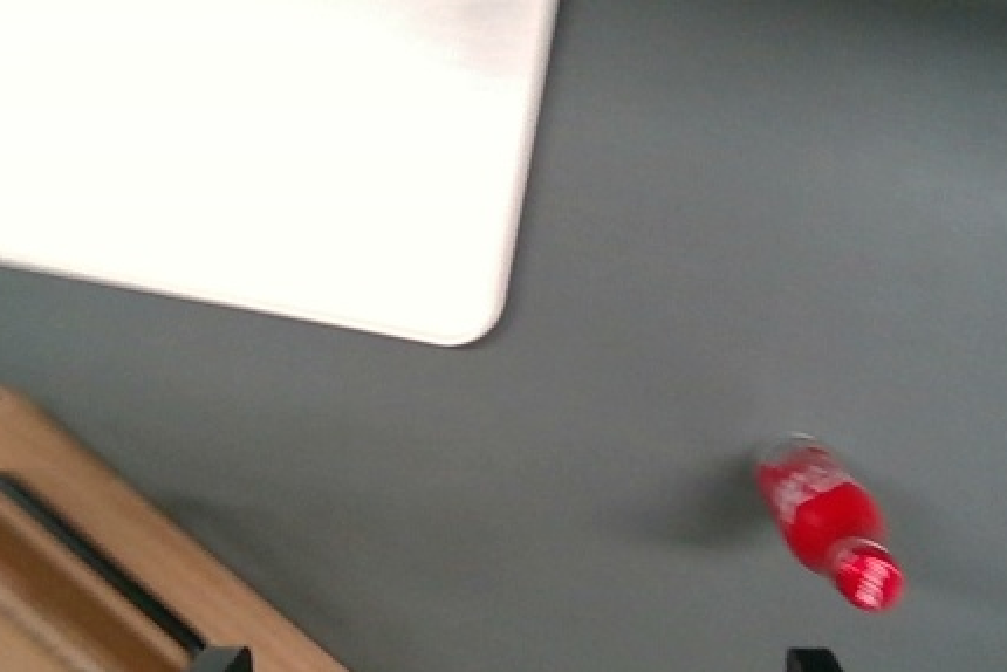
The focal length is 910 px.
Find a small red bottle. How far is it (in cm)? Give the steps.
Location: (827, 518)
Edge pixels: (798, 557), (866, 492)
Span in the image = √((866 − 798)² + (557 − 492)²) = 94 px
True span ≈ 5.3 cm
Distance from the camera = focal length × true span ÷ span in the image = 910 × 5.3 ÷ 94 = 51.3 cm
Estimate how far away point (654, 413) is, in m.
0.60
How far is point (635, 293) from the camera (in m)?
0.59
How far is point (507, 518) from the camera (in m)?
0.61
